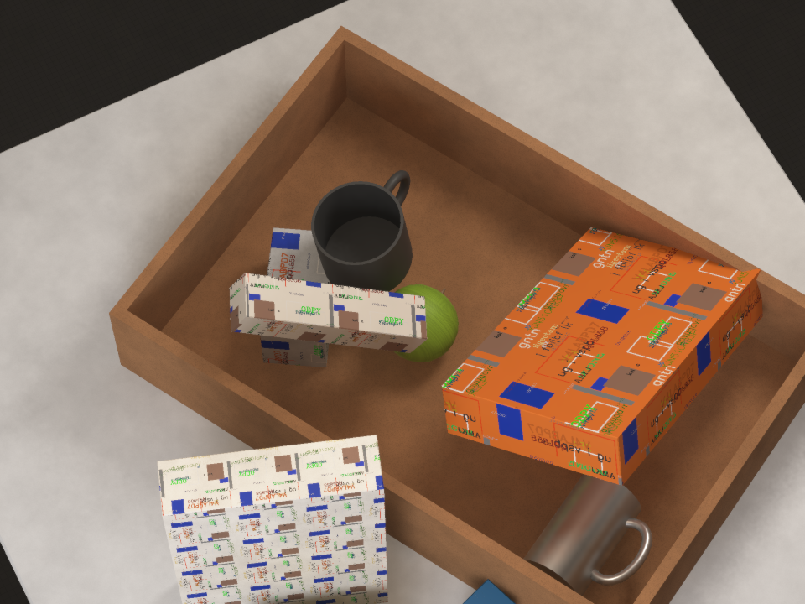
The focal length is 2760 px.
The z-distance from the camera to the mug at (589, 535) is 2.66m.
The box at (603, 355) appears at a camera distance of 2.64m.
From the camera's viewpoint, the closer of the spot at pixel (287, 16) and the spot at pixel (172, 495) is the spot at pixel (172, 495).
